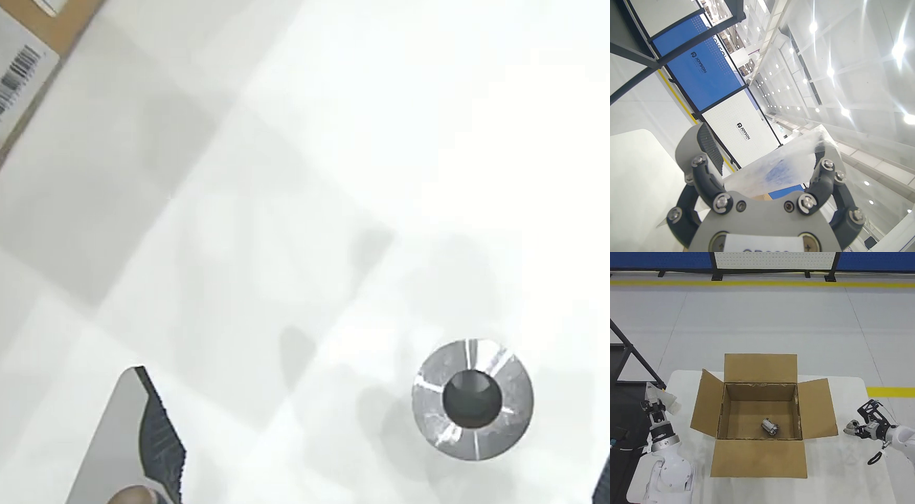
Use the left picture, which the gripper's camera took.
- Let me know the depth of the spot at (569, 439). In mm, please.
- about 173 mm
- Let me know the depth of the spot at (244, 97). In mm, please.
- about 244 mm
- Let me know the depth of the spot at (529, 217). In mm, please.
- about 194 mm
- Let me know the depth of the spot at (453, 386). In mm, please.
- about 139 mm
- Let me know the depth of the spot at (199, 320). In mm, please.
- about 231 mm
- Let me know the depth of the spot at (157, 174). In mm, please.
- about 251 mm
